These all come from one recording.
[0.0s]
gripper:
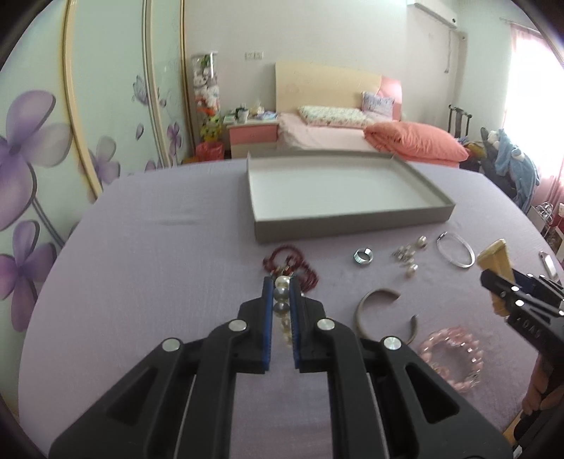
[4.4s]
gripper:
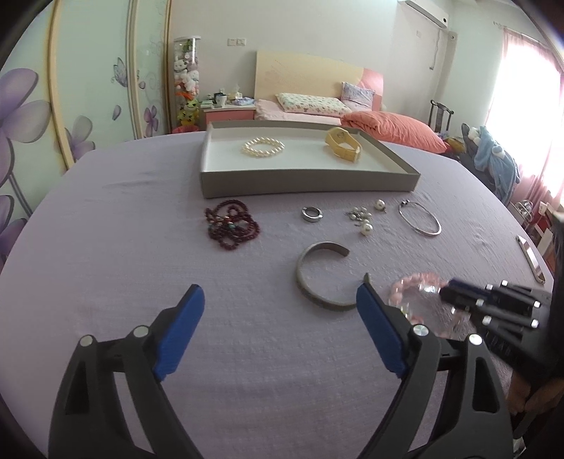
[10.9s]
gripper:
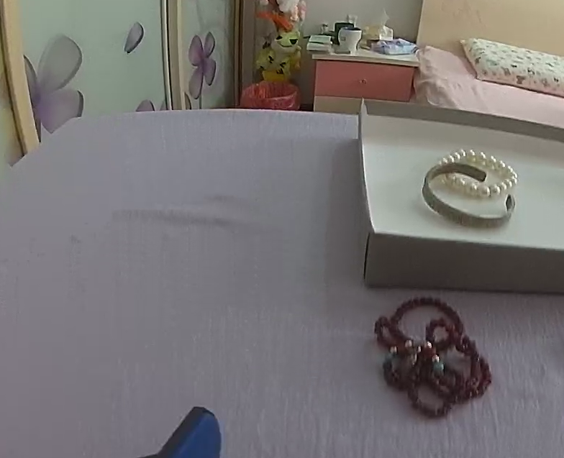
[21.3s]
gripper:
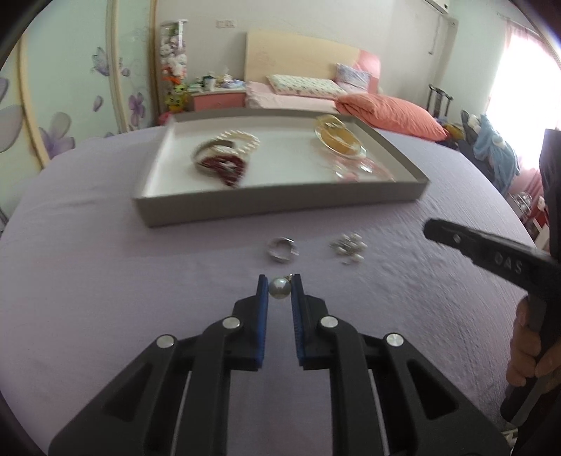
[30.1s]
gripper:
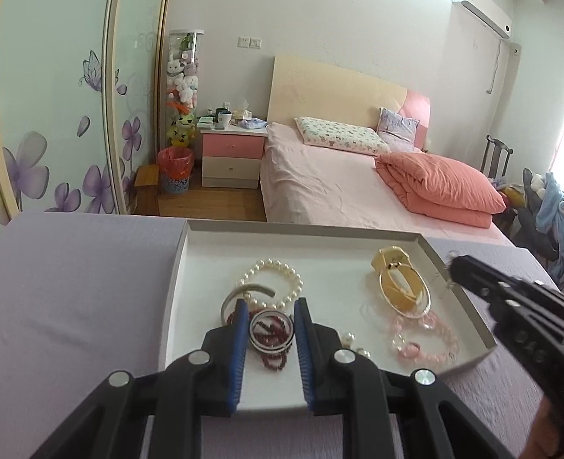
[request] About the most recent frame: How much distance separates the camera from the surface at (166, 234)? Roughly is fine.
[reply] The distance between the lens and the surface at (166, 234) is 32 cm.
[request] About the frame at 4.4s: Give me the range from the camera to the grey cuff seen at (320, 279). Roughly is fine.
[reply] The z-distance from the camera to the grey cuff seen at (320, 279) is 18 cm.
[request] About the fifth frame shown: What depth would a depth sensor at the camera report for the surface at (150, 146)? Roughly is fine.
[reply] The surface at (150, 146) sits 181 cm from the camera.
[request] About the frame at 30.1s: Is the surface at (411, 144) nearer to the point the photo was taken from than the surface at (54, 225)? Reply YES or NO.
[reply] NO.
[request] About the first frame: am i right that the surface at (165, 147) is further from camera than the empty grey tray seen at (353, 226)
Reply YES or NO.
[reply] YES.
